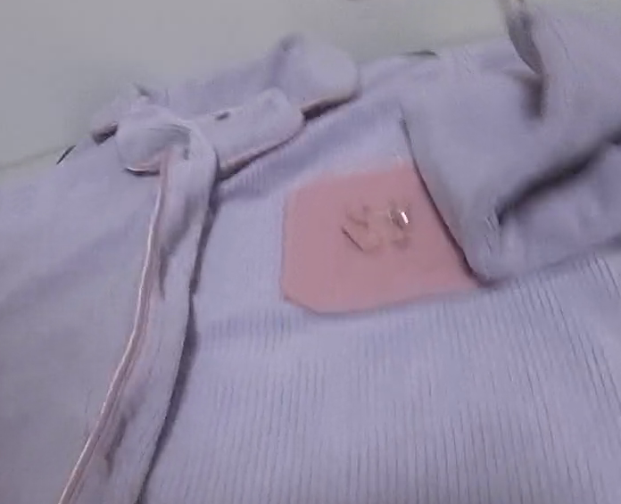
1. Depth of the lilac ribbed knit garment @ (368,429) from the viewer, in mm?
222 mm
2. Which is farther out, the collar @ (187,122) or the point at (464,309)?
the collar @ (187,122)
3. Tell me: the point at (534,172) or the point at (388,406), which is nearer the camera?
the point at (388,406)
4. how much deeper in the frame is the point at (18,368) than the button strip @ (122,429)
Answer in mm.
62 mm
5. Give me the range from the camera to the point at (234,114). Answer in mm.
465 mm
